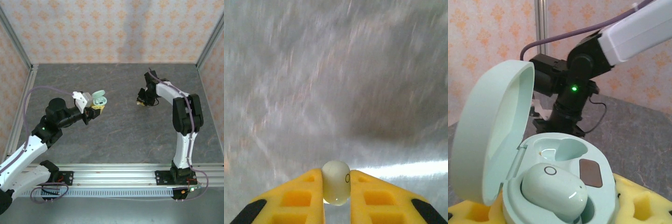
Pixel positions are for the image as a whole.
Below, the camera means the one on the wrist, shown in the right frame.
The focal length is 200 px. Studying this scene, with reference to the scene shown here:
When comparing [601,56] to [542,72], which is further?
[542,72]

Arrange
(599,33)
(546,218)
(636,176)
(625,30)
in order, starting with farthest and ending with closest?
(636,176), (599,33), (625,30), (546,218)

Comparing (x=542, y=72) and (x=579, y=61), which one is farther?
(x=542, y=72)

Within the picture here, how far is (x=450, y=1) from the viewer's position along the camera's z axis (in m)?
0.534

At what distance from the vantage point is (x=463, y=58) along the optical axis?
60.8 centimetres

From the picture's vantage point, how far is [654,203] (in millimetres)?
66

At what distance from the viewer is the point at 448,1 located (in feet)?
1.737

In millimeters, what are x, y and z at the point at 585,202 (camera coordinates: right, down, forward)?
(8, 28, 61)

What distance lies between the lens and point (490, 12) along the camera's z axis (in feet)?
2.105

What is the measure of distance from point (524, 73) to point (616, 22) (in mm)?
263

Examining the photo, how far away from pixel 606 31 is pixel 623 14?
1.45 inches

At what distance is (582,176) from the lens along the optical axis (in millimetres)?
73

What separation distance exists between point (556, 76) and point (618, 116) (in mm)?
371

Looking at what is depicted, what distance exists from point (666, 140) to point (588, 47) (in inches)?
15.98

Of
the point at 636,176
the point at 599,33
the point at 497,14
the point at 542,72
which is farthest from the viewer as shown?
the point at 497,14

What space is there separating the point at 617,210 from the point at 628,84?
0.747m

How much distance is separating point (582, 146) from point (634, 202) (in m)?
0.034

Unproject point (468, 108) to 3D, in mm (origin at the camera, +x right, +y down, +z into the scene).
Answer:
(-24, -1, 51)

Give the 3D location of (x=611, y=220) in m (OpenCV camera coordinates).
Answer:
(0.016, 0.034, 0.061)

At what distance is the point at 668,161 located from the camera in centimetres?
49.7

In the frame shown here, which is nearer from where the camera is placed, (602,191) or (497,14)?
(602,191)

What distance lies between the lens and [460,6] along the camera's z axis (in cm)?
55.8

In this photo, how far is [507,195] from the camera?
0.206 ft
